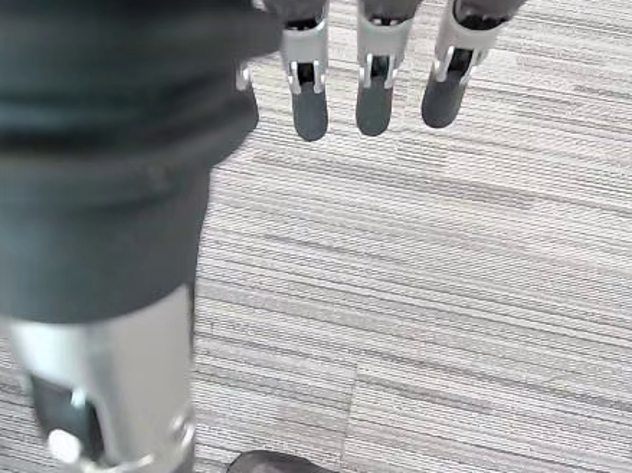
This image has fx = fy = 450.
the surface at (415, 393)–the surface at (629, 426) distance: 0.228 m
the surface at (305, 381) z distance from camera: 0.502 m
the surface at (415, 393) z-depth: 0.503 m
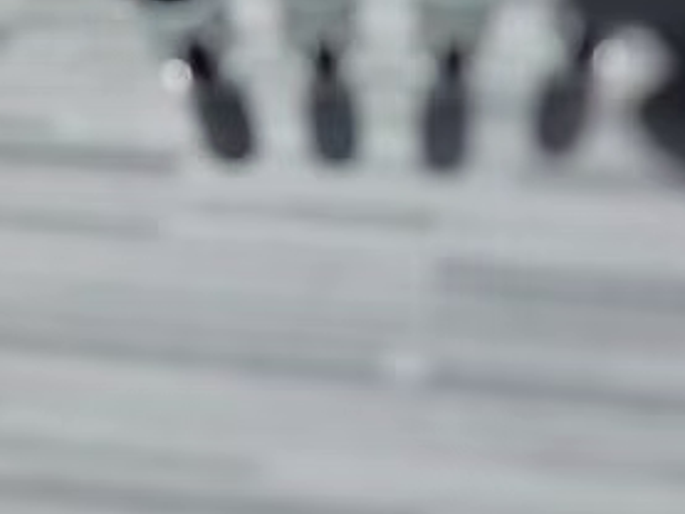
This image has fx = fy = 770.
the surface at (107, 124)–the surface at (255, 43) distance: 0.140 m
the surface at (122, 92) z distance from camera: 0.695 m
the surface at (23, 112) z-depth: 0.696 m
